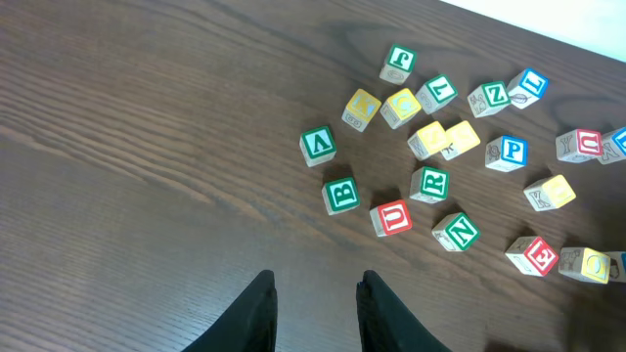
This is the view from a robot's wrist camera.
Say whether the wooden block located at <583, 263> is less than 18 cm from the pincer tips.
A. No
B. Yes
A

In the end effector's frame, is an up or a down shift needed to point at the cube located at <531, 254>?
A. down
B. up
A

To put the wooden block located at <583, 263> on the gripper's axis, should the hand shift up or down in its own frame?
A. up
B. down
B

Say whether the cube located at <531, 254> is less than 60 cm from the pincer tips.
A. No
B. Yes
B

